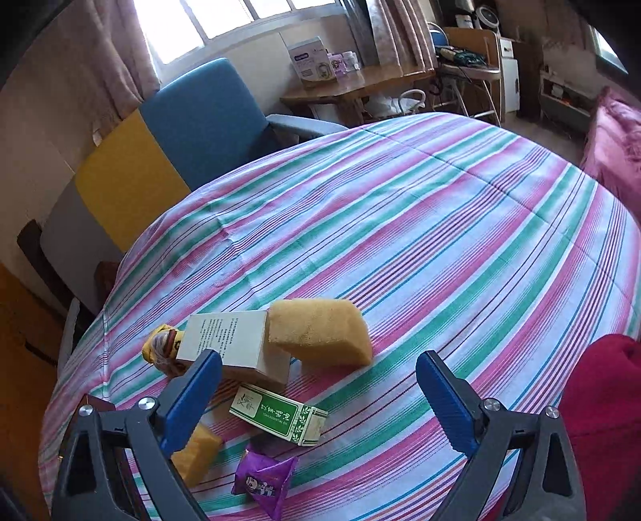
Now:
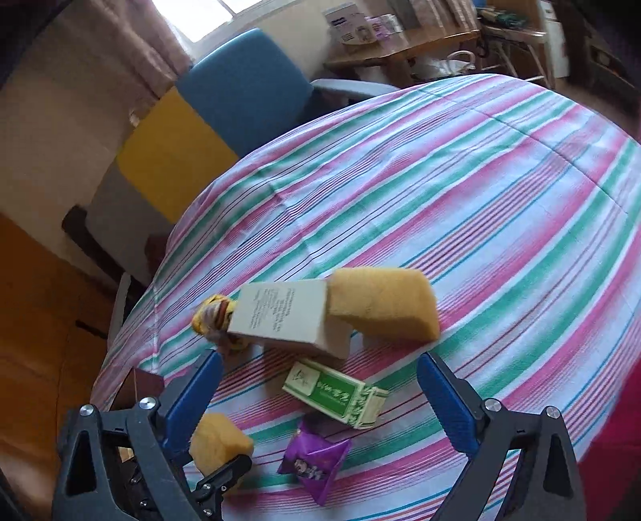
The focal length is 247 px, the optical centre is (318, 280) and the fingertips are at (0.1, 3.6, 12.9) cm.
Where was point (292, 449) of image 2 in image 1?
[242, 468]
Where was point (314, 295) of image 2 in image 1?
[254, 324]
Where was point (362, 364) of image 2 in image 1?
[302, 388]
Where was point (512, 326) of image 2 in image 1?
[443, 345]
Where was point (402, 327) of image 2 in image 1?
[336, 353]
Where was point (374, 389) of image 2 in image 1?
[313, 408]
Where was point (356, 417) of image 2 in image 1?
[298, 435]
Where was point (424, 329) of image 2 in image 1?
[357, 354]
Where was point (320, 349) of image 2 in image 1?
[261, 374]
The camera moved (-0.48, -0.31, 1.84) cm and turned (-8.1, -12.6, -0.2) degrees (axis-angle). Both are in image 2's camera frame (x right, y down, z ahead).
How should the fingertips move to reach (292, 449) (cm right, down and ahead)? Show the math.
Same point in image 1: (242, 468)
Lens distortion: too large to triangulate
Estimated depth ≈ 14.4 cm
Right of the camera ≈ -1.8 cm
Down from the camera ≈ 12.0 cm
From the fingertips = (right, down, depth) - fingertips = (-1.8, 12.0, 14.4) - (0.1, 3.6, 12.9) = (-1.9, 8.4, 1.5) cm
Between the fingers? no
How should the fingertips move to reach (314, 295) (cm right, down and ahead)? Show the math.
Same point in image 1: (254, 324)
Lens distortion: small
With the camera's turn undone = (254, 324) rotated by (8.1, 12.6, 0.2) degrees = (310, 288)
Shift in y = 288 - 295 = -7 px, too small to triangulate
Estimated depth ≈ 18.1 cm
Right of the camera = (x - centre x) × depth / focal length = (314 - 318) × 18.1 / 247 = -0.3 cm
Down from the camera = (y - centre y) × depth / focal length = (295 - 280) × 18.1 / 247 = 1.1 cm
From the fingertips = (right, down, depth) - fingertips = (-0.3, 1.1, 18.1) - (0.1, 3.6, 12.9) = (-0.4, -2.5, 5.2) cm
Between the fingers? no
